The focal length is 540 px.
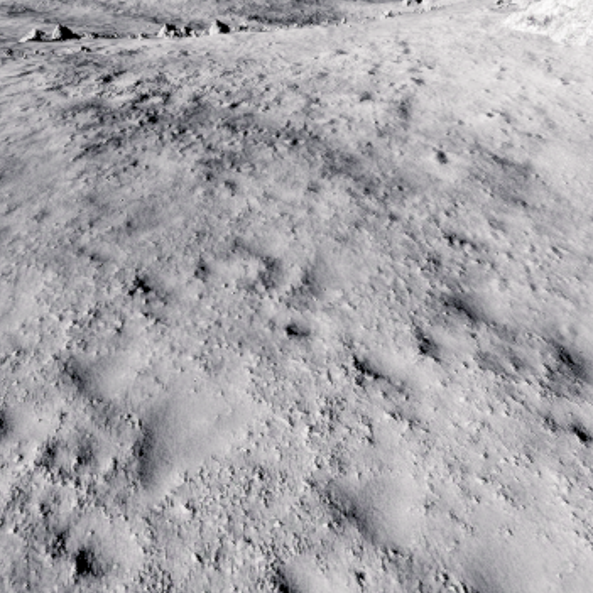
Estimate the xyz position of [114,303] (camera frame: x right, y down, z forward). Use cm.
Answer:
(-293, 12, 870)

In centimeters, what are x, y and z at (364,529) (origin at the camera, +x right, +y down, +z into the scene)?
(71, 246, 558)

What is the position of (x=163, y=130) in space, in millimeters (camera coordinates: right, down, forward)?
(-3954, -4891, 16294)

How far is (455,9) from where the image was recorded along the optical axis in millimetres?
33931

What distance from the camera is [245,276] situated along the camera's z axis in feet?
31.2

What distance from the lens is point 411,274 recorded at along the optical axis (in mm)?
9437

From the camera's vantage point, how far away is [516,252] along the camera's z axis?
9929 millimetres

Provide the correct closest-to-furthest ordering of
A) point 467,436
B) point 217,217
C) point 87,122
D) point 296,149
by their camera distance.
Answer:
point 467,436 < point 217,217 < point 296,149 < point 87,122

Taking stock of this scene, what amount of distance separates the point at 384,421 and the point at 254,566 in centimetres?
240

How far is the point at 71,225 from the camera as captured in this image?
10859 mm

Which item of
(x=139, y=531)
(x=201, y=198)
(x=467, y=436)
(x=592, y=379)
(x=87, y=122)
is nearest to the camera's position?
(x=139, y=531)

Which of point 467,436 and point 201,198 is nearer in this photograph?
point 467,436

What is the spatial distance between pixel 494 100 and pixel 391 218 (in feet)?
29.7

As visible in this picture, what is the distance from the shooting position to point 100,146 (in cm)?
1497

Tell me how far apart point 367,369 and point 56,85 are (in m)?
21.0

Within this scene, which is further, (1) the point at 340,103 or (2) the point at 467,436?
(1) the point at 340,103

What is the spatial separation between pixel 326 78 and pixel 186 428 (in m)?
19.2

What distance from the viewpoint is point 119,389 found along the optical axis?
7.18 metres

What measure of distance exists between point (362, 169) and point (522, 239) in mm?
4552

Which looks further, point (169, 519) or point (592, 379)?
point (592, 379)

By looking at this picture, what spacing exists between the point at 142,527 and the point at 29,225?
7453 millimetres

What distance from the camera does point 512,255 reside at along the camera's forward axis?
9849 millimetres

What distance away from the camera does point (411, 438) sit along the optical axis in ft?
21.4
